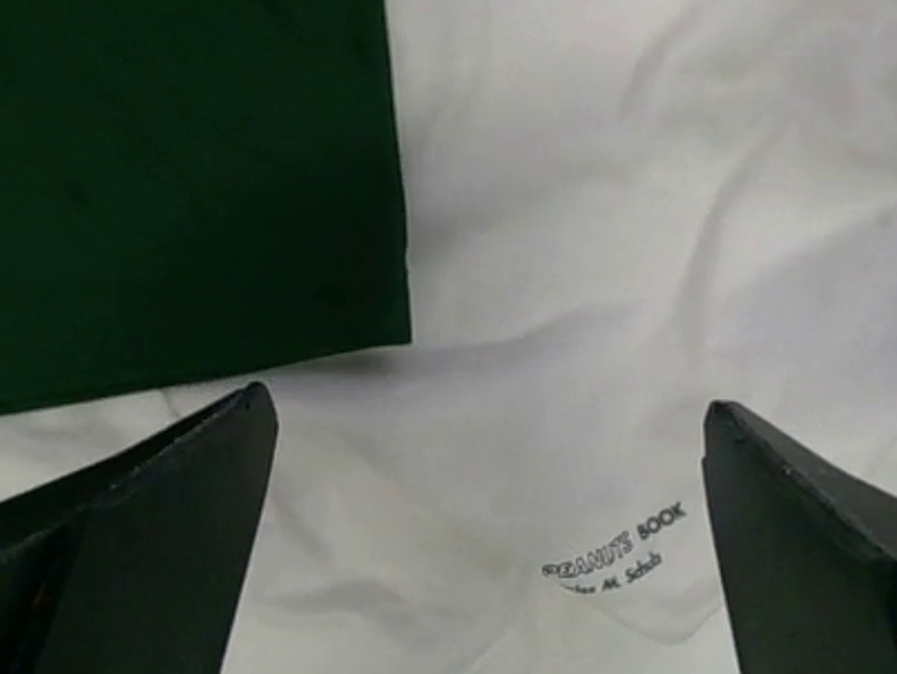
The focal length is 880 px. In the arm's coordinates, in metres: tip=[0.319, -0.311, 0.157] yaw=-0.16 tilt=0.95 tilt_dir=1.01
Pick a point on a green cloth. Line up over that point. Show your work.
Green cloth: pixel (105, 161)
Spot straight below the gripper: (295, 355)
Gap right in the picture ~ -0.053 m
Gap up in the picture ~ 0.054 m
Picture right, in the arm's axes = (cos(yaw), sin(yaw)) = (cos(-0.16), sin(-0.16)) = (0.987, -0.159)
Picture up, in the arm's axes = (-sin(yaw), cos(yaw)) = (0.159, 0.987)
Move = gap right * picture right + gap up * picture up = -0.053 * (0.987, -0.159) + 0.054 * (0.159, 0.987) = (-0.044, 0.062) m
Target = tip + move = (0.319, -0.311) + (-0.044, 0.062) = (0.275, -0.249) m
Length of the move = sqrt((-0.044)**2 + 0.062**2) = 0.076 m
Lined up before the move (within 0.02 m)? 0.076 >= 0.02, so no
